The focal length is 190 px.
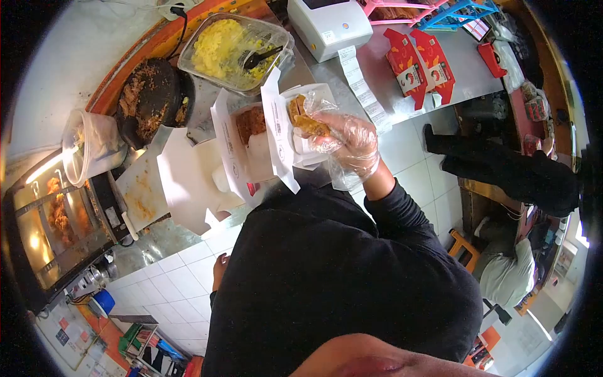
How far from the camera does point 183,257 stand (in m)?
1.584

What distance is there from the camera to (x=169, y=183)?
37.5cm

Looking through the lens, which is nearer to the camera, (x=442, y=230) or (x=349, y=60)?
(x=349, y=60)

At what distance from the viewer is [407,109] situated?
55.9 centimetres

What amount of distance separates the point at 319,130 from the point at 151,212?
661 millimetres

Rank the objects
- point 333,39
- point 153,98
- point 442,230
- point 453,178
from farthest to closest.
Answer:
point 442,230 → point 453,178 → point 153,98 → point 333,39

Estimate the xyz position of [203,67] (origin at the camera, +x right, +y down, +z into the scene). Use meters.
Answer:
(-0.255, -0.336, 0.388)

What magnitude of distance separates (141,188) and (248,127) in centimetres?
47.1

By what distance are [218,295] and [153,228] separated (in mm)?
558

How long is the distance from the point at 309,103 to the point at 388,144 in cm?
119.4

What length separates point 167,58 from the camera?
0.413 meters

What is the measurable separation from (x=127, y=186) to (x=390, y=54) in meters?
1.077

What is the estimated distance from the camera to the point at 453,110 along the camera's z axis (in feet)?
3.566

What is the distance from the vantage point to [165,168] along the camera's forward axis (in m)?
0.362

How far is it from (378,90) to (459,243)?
1.758 meters

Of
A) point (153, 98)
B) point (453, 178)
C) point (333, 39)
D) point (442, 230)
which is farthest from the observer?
point (442, 230)

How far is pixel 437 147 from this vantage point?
1284 millimetres

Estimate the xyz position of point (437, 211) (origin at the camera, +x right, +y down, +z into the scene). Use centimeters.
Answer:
(129.3, 17.4, 147.3)

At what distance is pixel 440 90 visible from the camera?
17.83 inches

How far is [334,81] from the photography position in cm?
53.7

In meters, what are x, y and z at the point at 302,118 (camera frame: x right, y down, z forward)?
(0.004, -0.089, 0.219)

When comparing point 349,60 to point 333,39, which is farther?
point 349,60
